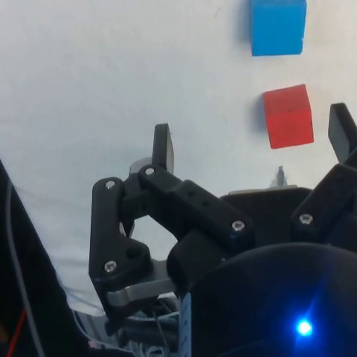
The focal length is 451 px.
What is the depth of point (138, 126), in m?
0.573
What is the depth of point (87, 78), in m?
0.530
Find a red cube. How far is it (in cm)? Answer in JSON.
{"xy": [288, 115], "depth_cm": 49.2}
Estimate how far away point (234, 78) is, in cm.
52.0
